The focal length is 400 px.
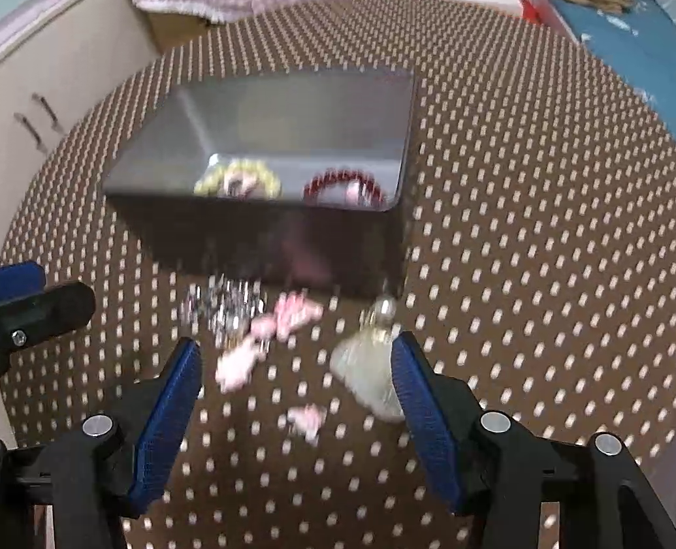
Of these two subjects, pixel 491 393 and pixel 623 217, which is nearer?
pixel 491 393

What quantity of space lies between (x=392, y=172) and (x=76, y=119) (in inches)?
36.88

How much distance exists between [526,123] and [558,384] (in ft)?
0.599

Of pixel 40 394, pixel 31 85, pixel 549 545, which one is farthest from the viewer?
pixel 31 85

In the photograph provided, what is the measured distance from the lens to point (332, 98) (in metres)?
0.207

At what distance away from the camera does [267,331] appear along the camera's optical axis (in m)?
0.186

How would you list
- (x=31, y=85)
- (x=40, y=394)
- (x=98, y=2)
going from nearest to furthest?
(x=40, y=394) → (x=31, y=85) → (x=98, y=2)

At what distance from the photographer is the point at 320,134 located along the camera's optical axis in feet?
0.761

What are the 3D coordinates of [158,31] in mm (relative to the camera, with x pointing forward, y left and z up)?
(958, 522, 728)

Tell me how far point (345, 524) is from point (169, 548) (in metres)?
0.079

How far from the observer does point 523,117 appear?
0.834 feet

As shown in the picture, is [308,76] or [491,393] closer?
[491,393]

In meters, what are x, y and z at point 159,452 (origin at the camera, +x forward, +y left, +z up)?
(0.075, 0.037, -0.039)

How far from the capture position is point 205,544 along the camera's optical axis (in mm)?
138

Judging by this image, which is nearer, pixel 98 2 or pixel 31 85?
pixel 31 85

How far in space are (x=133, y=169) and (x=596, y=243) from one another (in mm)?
256

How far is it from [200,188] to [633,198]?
282 millimetres

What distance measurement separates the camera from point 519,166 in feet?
0.750

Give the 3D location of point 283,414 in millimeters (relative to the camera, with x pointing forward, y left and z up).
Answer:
(169, 23, -62)

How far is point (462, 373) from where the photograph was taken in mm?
169

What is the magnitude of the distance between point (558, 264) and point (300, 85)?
0.170 meters

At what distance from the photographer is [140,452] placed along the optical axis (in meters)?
0.068

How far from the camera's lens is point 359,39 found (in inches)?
13.62
